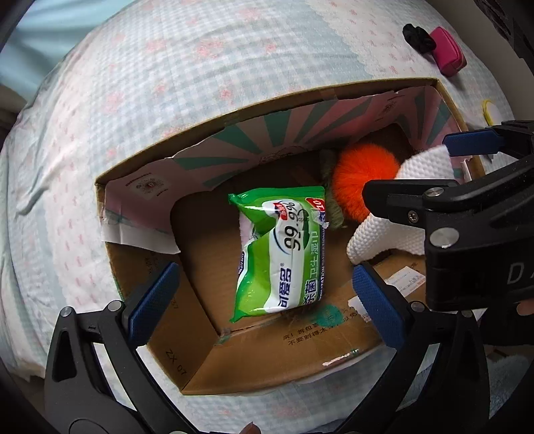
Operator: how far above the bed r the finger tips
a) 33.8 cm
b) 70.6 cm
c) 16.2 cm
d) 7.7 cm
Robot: d
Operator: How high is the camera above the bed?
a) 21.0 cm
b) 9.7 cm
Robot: a
